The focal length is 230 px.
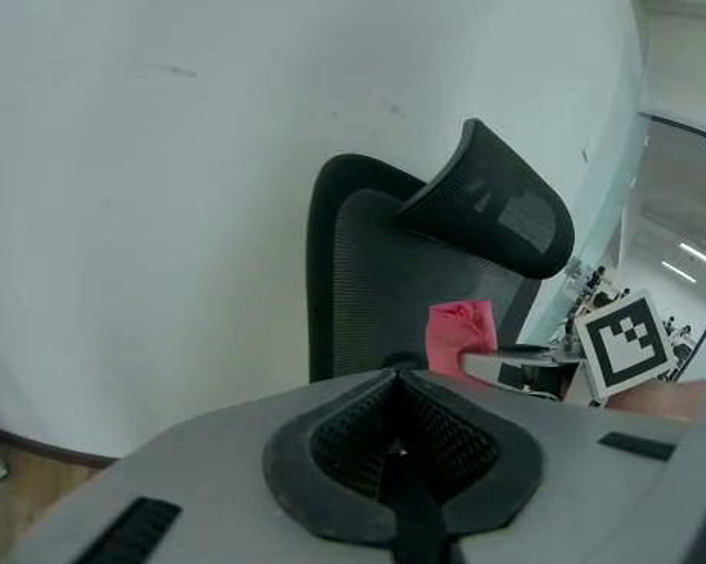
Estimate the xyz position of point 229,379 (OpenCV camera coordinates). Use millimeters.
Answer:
(-203, 161, 357)

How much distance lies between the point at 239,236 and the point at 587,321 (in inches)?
14.62

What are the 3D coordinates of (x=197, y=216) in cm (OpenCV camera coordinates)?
(-19.1, -7.5, 25.5)

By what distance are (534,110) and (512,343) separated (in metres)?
0.56

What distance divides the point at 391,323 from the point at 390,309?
2.3 centimetres

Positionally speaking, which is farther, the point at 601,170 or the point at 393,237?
the point at 601,170

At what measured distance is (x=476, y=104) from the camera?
30.3 centimetres

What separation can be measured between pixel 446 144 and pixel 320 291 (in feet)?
1.04

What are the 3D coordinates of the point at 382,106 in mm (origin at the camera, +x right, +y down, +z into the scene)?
(33, -244, 265)

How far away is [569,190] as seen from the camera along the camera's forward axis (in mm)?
562

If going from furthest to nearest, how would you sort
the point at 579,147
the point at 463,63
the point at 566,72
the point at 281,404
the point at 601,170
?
1. the point at 601,170
2. the point at 579,147
3. the point at 566,72
4. the point at 463,63
5. the point at 281,404

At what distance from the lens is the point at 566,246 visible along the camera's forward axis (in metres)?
0.30

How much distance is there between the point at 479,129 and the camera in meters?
0.20

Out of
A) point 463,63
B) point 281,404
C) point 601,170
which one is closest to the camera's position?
point 281,404

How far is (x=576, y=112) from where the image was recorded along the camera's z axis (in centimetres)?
38.9

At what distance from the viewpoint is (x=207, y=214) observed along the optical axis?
25.8 centimetres

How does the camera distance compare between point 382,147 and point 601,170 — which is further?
point 601,170

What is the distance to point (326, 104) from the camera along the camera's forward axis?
24.4 centimetres

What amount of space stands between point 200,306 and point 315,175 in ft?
0.77

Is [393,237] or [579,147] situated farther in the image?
[579,147]

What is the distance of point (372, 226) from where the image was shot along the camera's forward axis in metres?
0.30

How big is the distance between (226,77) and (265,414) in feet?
1.03

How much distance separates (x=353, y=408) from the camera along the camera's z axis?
80 mm
